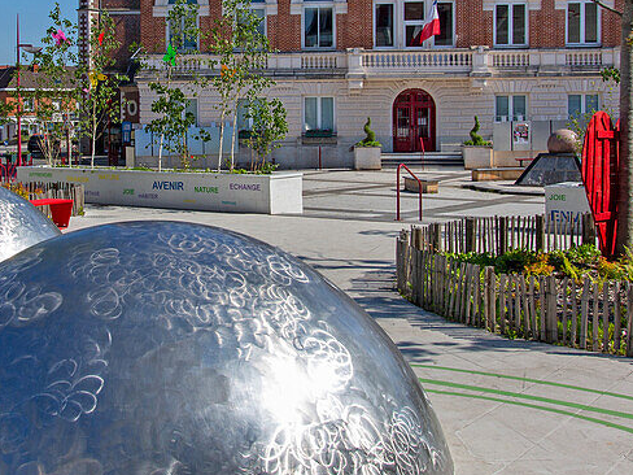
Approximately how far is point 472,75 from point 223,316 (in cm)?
4218

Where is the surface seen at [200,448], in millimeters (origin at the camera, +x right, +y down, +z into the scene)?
(-602, 1073, 4667)

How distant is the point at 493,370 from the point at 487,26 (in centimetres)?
3984

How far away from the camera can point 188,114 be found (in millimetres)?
32471

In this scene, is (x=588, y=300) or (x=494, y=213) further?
(x=494, y=213)

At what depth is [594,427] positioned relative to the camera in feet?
24.4

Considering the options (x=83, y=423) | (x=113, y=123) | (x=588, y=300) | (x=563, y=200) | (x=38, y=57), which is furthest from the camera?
(x=113, y=123)

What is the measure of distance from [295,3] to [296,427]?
43.0 meters

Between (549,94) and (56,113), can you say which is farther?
(549,94)

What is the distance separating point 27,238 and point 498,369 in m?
5.81

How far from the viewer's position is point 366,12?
46098mm

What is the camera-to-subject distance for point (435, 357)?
967cm

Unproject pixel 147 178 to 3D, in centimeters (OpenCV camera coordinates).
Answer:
(-523, -181, 2716)

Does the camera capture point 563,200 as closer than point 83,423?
No

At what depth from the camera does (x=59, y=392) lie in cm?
469

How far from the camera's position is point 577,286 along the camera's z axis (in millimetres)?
10468

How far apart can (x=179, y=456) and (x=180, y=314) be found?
782 millimetres

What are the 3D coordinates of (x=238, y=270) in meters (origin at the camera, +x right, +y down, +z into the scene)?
(-0.48, 0.20, 5.49)

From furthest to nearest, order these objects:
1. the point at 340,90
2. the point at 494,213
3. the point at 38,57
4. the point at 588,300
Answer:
the point at 340,90 > the point at 38,57 > the point at 494,213 > the point at 588,300

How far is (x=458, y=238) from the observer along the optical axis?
14.8 meters

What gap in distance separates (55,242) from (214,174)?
20269mm

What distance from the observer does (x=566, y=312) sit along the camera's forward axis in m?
10.3

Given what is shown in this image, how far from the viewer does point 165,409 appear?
15.3 feet
